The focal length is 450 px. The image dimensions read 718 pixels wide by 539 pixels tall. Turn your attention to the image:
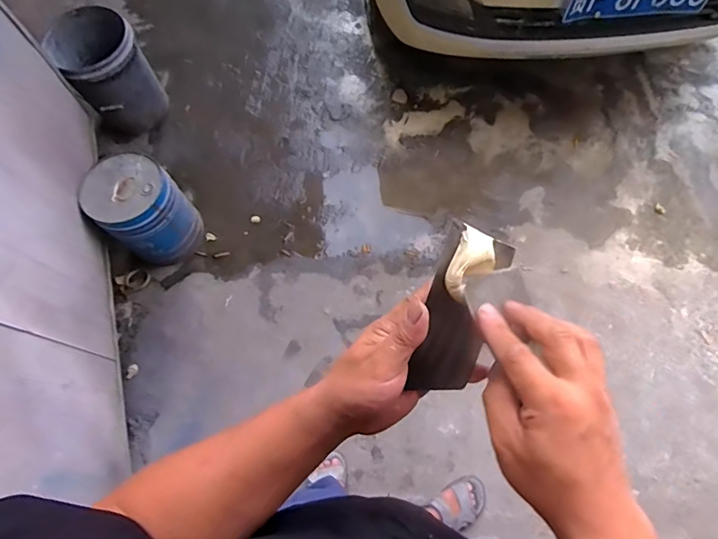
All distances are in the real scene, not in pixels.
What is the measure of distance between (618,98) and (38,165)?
2249 mm

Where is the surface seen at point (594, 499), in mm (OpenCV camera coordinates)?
(134, 131, 250)

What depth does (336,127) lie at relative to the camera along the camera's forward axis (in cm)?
200.4

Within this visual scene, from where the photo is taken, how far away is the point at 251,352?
160.5cm

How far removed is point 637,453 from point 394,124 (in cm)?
154.8

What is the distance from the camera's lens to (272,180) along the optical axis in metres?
1.93

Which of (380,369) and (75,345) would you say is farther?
(75,345)

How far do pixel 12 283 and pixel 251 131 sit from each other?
1.19 m

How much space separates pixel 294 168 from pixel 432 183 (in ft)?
1.95

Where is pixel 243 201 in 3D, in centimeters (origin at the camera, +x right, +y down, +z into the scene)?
(-48.0, -28.4, 190.2)

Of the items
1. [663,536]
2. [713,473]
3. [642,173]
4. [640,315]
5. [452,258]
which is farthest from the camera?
[642,173]

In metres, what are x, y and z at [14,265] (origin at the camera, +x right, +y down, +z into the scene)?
(-0.842, -0.010, 1.145)

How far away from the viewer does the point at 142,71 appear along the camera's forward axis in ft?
6.04

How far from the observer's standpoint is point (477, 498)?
1.24 m

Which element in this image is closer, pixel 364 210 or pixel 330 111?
pixel 364 210

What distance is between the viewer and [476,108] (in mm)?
2017

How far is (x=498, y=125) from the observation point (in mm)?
1979

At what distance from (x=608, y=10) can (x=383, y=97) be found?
3.146 ft

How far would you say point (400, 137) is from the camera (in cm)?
197.8

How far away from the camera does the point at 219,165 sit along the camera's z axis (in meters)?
2.00

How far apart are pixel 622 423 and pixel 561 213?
80.9 centimetres

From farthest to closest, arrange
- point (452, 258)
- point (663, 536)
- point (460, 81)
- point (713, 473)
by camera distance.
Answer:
point (460, 81), point (713, 473), point (663, 536), point (452, 258)

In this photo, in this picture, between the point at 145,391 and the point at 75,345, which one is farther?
the point at 145,391
